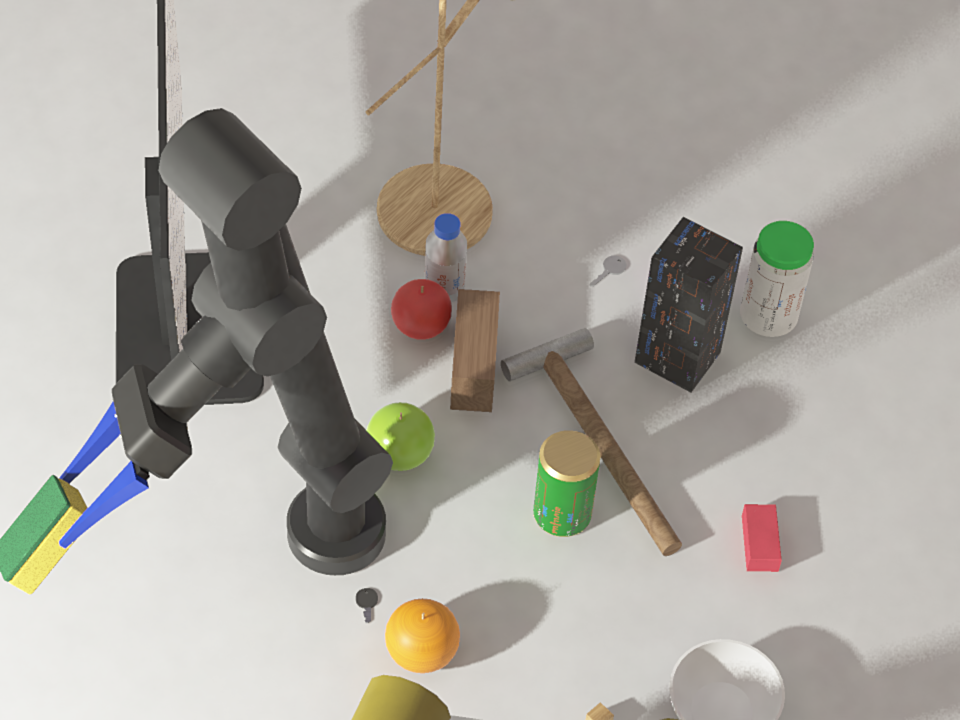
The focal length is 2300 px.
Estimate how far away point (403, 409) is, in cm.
256.7
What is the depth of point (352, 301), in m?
2.741
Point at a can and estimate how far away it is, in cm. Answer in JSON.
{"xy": [566, 483], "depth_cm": 246.7}
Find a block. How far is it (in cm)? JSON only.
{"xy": [475, 350], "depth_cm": 262.6}
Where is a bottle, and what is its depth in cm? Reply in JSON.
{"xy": [446, 255], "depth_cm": 267.5}
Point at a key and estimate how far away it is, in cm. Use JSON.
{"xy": [611, 268], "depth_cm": 278.3}
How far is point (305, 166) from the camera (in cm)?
286.2
